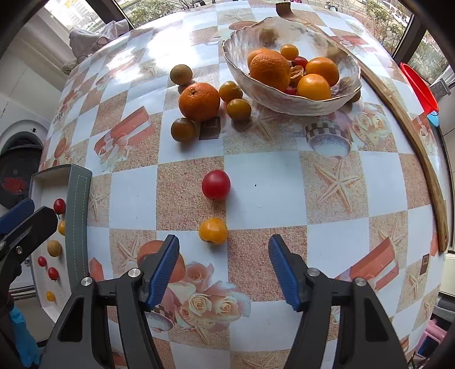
From the image, the width of the red tomato at pixel column 215, row 183 is estimated at 0.9 inches.
The yellow-orange tomato at pixel column 212, row 230 is roughly 0.8 inches across.
The range from the camera to the red tomato at pixel column 215, row 183 is 5.1 inches.
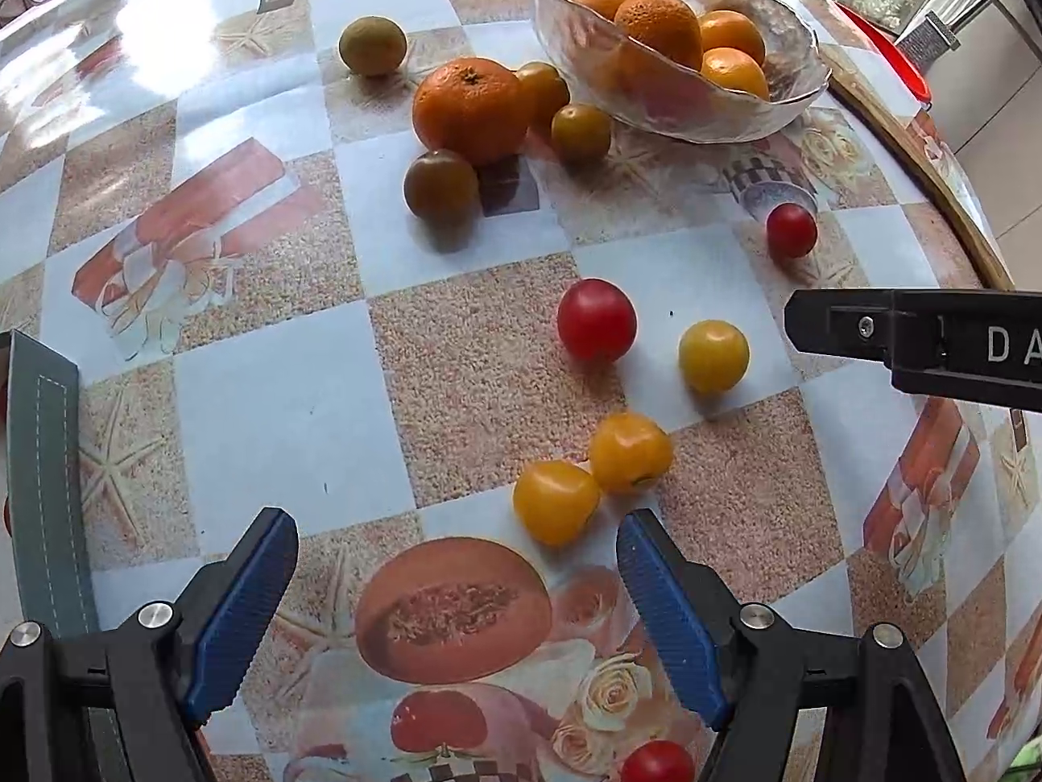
From the image, the width of the yellow cherry tomato at pixel column 556, row 498 is estimated at 0.8 inches.
The range from the camera to the brown fruit at pixel column 440, row 185 is 5.5 inches.
